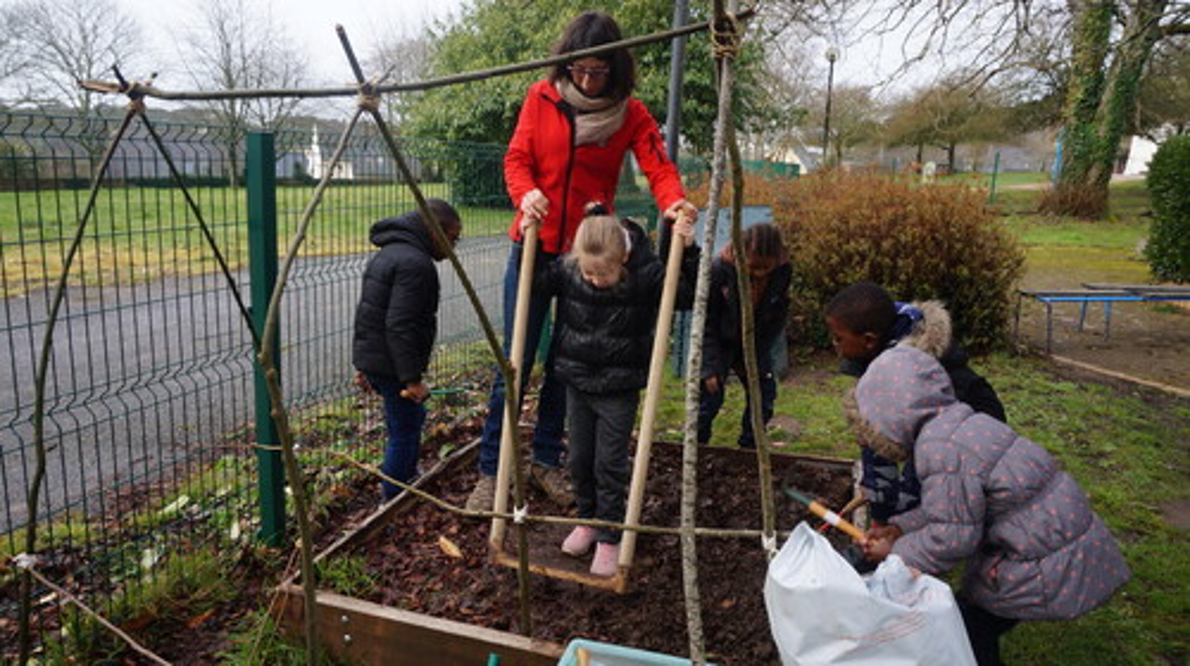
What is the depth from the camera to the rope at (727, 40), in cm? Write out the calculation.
Opposite edges: (727, 14), (732, 59)
True size across the line of sight ≈ 7.8 cm
Apparent size = √((732 - 727)² + (59 - 14)²) = 45 px
Focal length ≈ 780 px
Depth = focal length × true size / apparent size = 780 × 7.8 / 45 = 135.2 cm
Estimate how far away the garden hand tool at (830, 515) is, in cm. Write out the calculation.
Opposite edges: (784, 488), (866, 540)
True size across the line of sight ≈ 26.0 cm
Apparent size = √((866 - 784)² + (540 - 488)²) = 97 px
Depth = focal length × true size / apparent size = 780 × 26.0 / 97 = 209.1 cm
